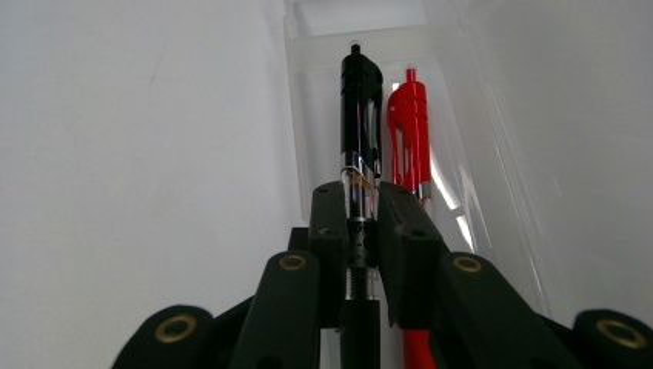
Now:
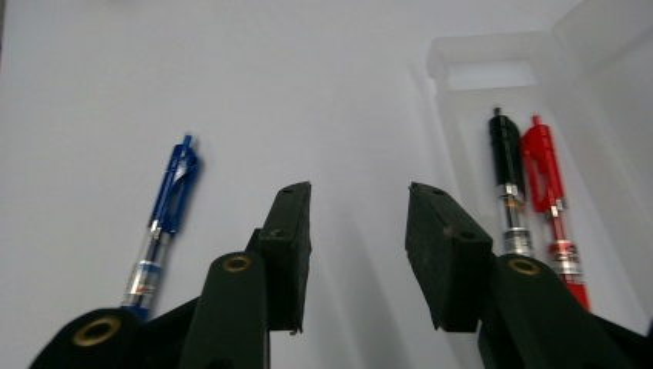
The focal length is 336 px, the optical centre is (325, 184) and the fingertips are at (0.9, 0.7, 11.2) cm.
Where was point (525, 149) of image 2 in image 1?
[390, 114]
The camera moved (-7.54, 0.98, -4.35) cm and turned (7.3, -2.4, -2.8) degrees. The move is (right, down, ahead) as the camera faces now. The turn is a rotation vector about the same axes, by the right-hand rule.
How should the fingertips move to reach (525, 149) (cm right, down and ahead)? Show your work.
In image 1: (390, 114)
Lens distortion: small
Corrected for the turn = (390, 114) rotated by (-7.3, 2.4, 2.8) degrees = (406, 161)
Parallax in x = 406 - 525 = -119 px
Pixels from centre = 406 - 325 = 81 px
Depth = (focal length · move right - pixels from centre · move ahead) / parallax = (336 · (-7.54) - 81 · (-4.35)) / (-119) = (-2533.44 - (-352.35)) / (-119) = -2181.09 / (-119) = 18.3 cm
Right of the camera = (x - centre x) · depth / focal length = (525 - 325) · 18.3 / 336 = 10.9 cm
Down from the camera = (y - centre y) · depth / focal length = (149 - 184) · 18.3 / 336 = -1.9 cm
From the fingertips = (right, down, depth) - fingertips = (10.9, -1.9, 18.3) - (0.9, 0.7, 11.2) = (10.0, -2.6, 7.1) cm
Would the fingertips close on that exact spot? no
